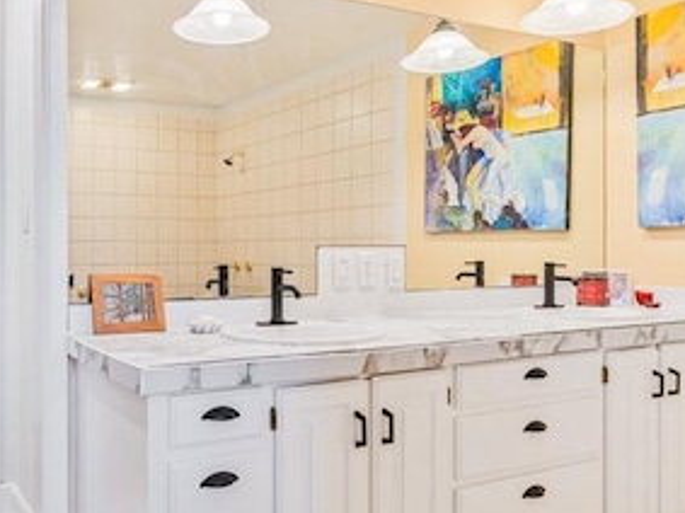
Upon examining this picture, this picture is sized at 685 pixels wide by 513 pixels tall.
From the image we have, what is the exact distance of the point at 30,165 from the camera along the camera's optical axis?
7.24ft

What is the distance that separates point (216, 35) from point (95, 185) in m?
0.68

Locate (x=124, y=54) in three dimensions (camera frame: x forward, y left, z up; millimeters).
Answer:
(2145, 706, 654)

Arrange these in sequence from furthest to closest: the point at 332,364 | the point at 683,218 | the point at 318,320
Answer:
the point at 683,218 → the point at 318,320 → the point at 332,364

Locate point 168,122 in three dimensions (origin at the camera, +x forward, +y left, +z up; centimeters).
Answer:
(225, 59, 45)

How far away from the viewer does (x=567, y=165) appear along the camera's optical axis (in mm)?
3352

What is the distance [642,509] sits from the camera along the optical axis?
101 inches

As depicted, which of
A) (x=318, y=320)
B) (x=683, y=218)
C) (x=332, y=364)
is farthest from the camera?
(x=683, y=218)

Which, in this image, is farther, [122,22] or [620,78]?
[620,78]

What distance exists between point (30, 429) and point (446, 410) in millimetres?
1395

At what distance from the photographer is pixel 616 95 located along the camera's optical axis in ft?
11.3

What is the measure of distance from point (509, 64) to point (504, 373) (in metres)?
1.59

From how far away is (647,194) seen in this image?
3.31m

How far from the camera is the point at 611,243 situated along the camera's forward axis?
3463mm

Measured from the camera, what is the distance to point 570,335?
7.60ft

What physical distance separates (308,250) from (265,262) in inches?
7.3

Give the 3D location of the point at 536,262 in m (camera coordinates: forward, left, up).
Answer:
(3.27, -0.80, -0.03)

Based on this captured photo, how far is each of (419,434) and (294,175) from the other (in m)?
1.02

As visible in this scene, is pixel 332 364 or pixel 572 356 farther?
pixel 572 356

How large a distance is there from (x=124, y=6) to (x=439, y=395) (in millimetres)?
1518

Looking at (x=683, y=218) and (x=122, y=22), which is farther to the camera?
(x=683, y=218)

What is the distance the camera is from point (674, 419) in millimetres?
2699

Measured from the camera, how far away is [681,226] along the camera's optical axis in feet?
10.5
